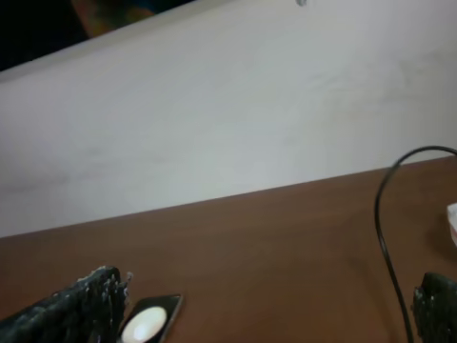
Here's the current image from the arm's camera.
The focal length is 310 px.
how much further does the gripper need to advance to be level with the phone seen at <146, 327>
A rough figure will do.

~19cm.

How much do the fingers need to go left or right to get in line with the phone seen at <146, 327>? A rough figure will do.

Left: 16cm.

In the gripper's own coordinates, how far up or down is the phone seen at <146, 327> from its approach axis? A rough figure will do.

Down: 26cm.

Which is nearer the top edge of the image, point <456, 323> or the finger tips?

The finger tips.

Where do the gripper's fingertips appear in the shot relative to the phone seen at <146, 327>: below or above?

Above.

